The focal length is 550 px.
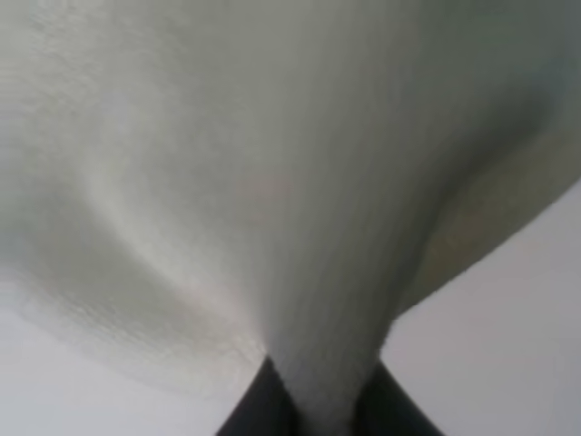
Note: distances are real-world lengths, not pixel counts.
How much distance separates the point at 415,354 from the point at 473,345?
2.4 cm

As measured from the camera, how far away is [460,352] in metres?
0.23

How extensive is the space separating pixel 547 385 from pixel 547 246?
0.07 m

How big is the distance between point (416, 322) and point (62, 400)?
0.15 meters

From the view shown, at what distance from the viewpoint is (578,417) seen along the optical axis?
9.45 inches

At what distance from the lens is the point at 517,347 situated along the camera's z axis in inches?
9.06

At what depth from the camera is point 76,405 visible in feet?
0.77

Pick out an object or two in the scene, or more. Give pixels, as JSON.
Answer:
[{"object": "cloth", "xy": [300, 227]}]

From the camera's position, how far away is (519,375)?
23.5 cm

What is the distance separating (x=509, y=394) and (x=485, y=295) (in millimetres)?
50

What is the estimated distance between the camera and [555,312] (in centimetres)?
22.4

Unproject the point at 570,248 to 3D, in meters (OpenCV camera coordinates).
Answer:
(0.107, 0.013, 0.214)

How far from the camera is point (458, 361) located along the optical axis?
23.3 centimetres

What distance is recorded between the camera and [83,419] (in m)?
0.24

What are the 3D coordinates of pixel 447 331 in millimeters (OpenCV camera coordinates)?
(64, 48, 228)
